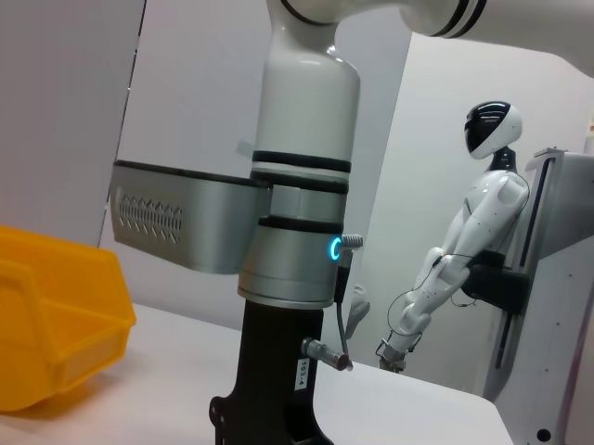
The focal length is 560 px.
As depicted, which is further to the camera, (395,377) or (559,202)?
(559,202)

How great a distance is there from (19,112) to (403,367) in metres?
1.66

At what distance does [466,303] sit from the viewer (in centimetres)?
233.1

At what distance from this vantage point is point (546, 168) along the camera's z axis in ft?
6.38

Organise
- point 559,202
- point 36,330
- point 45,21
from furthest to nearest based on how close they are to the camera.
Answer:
point 559,202
point 45,21
point 36,330

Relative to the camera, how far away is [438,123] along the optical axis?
2.30 m

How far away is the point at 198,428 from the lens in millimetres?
477

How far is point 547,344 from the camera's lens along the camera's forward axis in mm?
1899

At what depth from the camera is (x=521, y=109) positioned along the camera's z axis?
225.3 cm

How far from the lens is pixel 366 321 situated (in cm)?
237.7

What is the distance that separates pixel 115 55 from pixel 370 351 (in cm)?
184.3

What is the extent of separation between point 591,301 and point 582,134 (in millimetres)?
715

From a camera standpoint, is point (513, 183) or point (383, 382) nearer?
point (383, 382)

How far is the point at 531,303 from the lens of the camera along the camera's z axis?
1.90 meters

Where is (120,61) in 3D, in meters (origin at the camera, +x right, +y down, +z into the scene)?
(-0.244, -0.235, 0.817)

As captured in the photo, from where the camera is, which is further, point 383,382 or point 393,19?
point 393,19

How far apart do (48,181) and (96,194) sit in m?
0.11

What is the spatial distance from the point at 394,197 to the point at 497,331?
25.78 inches

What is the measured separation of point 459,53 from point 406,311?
1.08 meters

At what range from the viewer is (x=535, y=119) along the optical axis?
2.25 metres

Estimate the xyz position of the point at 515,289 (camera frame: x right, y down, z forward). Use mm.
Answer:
(764, 221, 1938)

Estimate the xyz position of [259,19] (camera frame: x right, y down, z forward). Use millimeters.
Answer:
(-45, -297, 822)

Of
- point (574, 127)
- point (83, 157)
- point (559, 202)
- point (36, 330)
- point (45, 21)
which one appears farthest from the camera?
point (574, 127)
